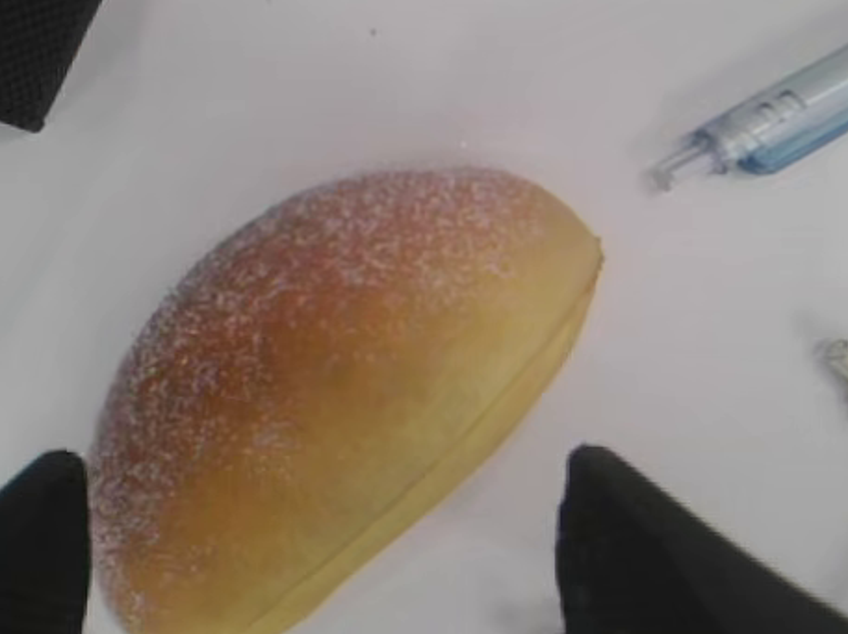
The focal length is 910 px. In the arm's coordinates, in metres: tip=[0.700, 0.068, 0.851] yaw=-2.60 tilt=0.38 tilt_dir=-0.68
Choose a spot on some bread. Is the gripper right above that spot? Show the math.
Bread: pixel (344, 397)
Spot straight below the gripper: (341, 471)
Gap right in the image ≈ 0.001 m
Gap up in the image ≈ 0.012 m
Image right, in the arm's axes = (cos(yaw), sin(yaw)) = (cos(-2.60), sin(-2.60)) = (-0.857, -0.516)
Image up, in the arm's axes = (-sin(yaw), cos(yaw)) = (0.516, -0.857)
Move = gap right × image right + gap up × image up = 0.001 × (-0.857, -0.516) + 0.012 × (0.516, -0.857) = (0.005, -0.011) m
Target = tip + move = (0.700, 0.068) + (0.005, -0.011) = (0.705, 0.057) m
Distance to move = √(0.005² + (-0.011)²) = 0.012 m
Lined up (within 0.02 m)? 0.012 < 0.02, so yes
